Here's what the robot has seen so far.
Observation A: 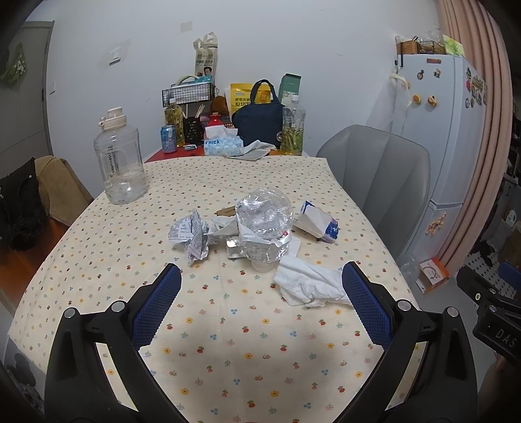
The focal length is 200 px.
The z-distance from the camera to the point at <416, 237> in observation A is 94 cm.
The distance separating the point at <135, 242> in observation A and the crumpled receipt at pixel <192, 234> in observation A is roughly 13 cm.
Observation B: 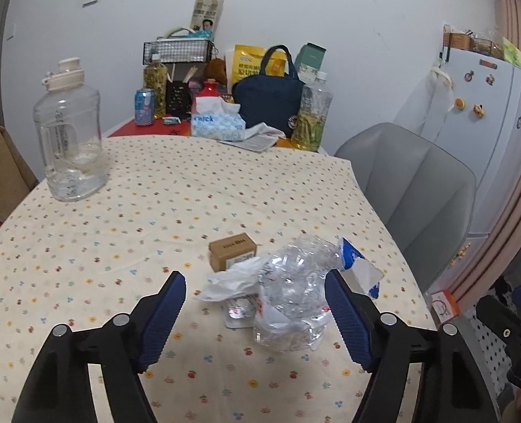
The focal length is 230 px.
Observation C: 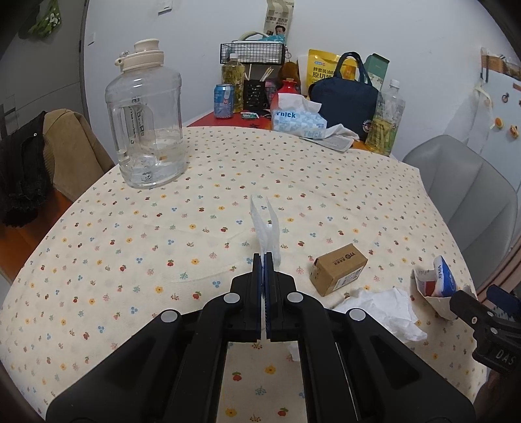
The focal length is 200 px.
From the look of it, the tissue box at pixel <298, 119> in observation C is 46 cm from the camera.
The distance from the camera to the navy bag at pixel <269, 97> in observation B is 62 cm.
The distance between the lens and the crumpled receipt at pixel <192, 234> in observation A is 27 cm.
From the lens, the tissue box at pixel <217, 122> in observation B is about 55 cm away.
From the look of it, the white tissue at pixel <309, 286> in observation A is 20 cm from the camera.
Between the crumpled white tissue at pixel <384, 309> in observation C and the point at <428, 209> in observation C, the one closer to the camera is the crumpled white tissue at pixel <384, 309> in observation C.
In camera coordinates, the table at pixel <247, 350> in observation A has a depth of 17 cm.
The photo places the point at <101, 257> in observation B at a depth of 23 cm.
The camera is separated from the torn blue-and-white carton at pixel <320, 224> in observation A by 30 cm.
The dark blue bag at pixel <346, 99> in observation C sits 49 cm from the camera.
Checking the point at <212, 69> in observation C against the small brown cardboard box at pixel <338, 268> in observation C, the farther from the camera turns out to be the point at <212, 69> in observation C.
